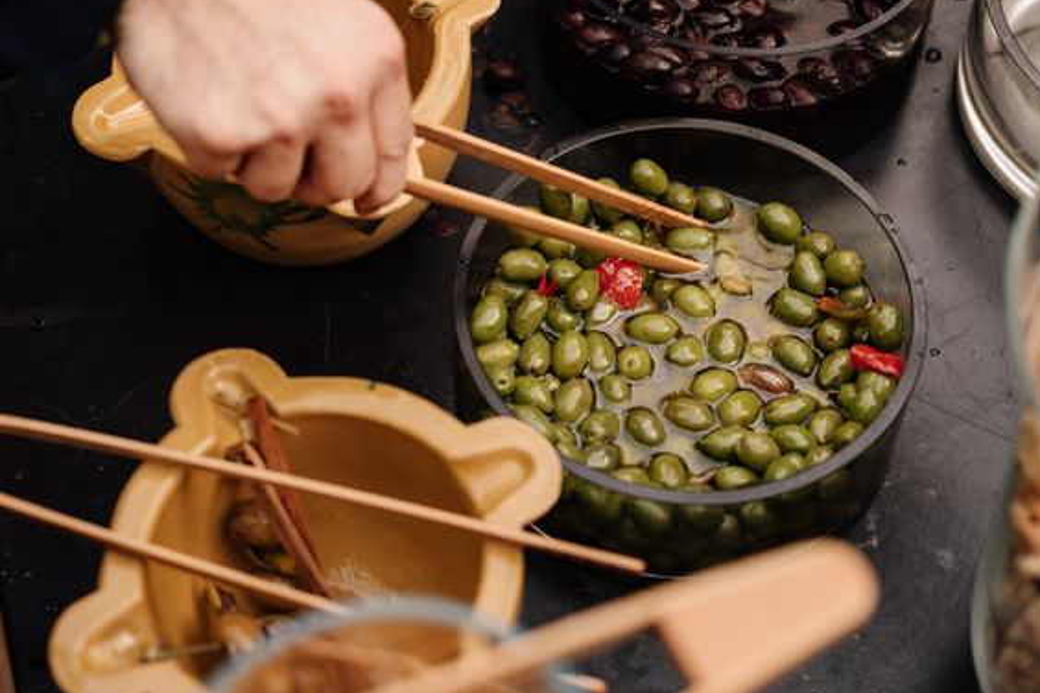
Input: I'd like the distance from the camera to the yellow ceramic bowl at pixel x=432, y=78. Use centimetres.
Output: 112.0
Input: What is the Euclidean distance between the yellow ceramic bowl at pixel x=432, y=78 and the glass bowl of green olives at pixel x=697, y=351, in centimetres?
Output: 18.1
Input: please estimate depth for the glass bowl of green olives at pixel x=697, y=351
Use centimetres.
Output: 113.7
Input: i need the depth for the point at x=677, y=231
Use centimetres.
Output: 116.5
